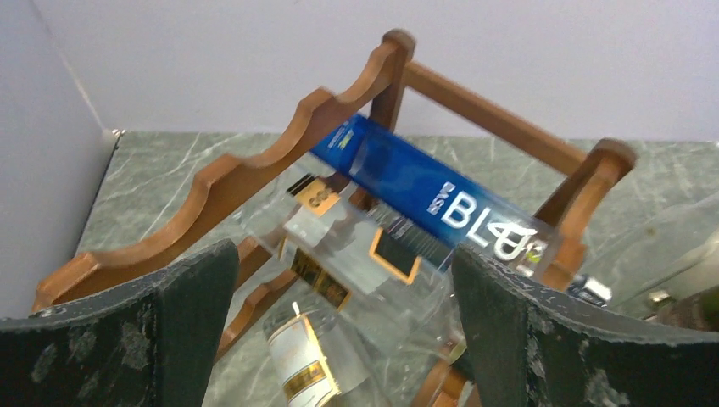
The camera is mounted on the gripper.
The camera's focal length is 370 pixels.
Input: what depth is the wine rack seen at (254, 170) at
Output: ~0.251 metres
Input: What distance is the surface at (542, 55) from the camera at?
Output: ~0.548 metres
Input: Let me check the distance from the surface at (542, 55) to the wine rack seen at (254, 170).
Output: ~0.500 metres
Input: Work out how much farther the surface at (287, 232) lies from the camera than the surface at (80, 309) does.
Output: ~0.215 metres
Input: depth check: the surface at (182, 246) beyond the surface at (718, 236)? True or false?
Output: false
Input: Checking: how far is the surface at (196, 272) from my camera right now?
Output: ~0.111 metres
